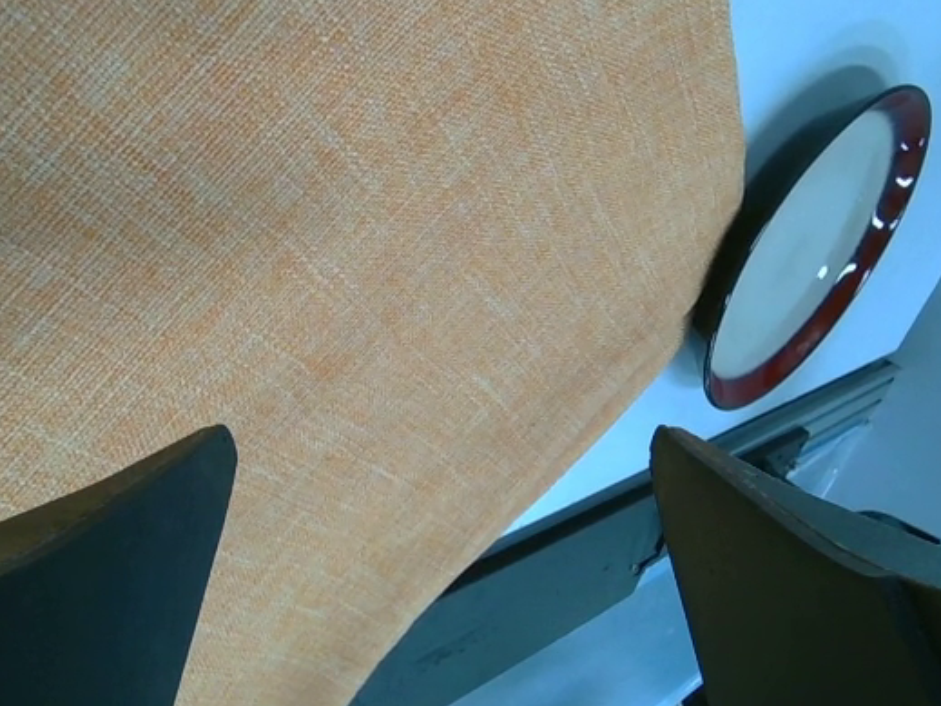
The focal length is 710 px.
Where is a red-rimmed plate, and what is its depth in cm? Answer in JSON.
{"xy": [824, 207], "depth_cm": 40.5}
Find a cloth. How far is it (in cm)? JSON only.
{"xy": [372, 193], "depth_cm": 21.5}
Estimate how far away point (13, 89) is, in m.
0.146
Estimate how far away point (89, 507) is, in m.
0.097
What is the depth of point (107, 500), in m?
0.100
